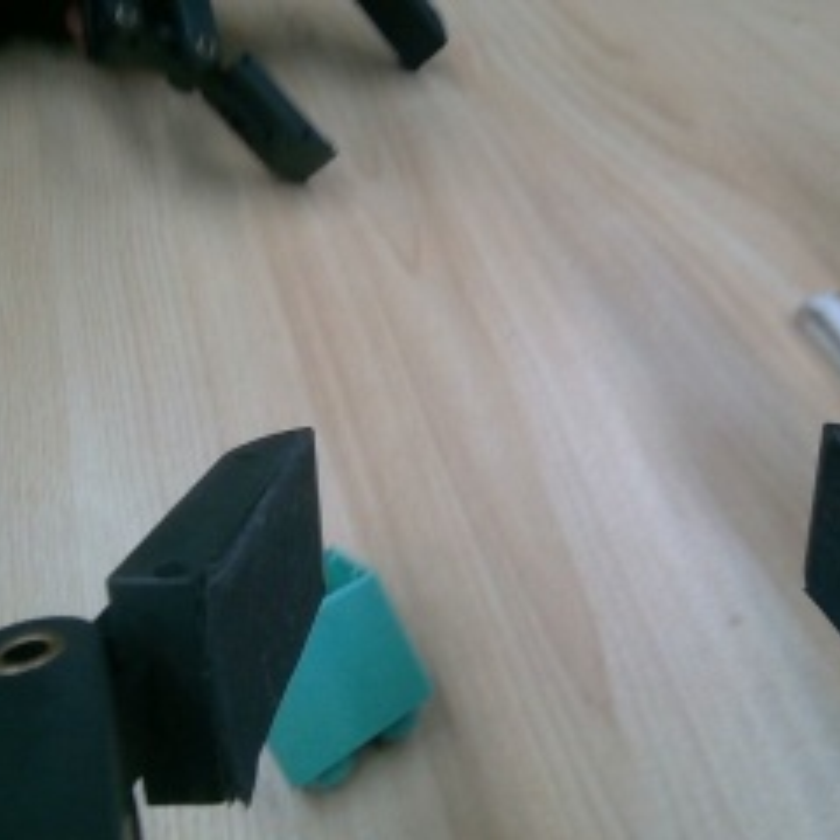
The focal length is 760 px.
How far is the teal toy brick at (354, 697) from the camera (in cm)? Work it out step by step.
Physical size ≈ 3.7 cm
Edge pixels: (328, 784), (384, 600)
Apparent size = √((384 - 328)² + (784 - 600)²) = 192 px
Depth = focal length × physical size / apparent size = 760 × 3.7 / 192 = 14.6 cm
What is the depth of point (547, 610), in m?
0.177
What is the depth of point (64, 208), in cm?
24.4
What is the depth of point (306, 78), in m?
0.300
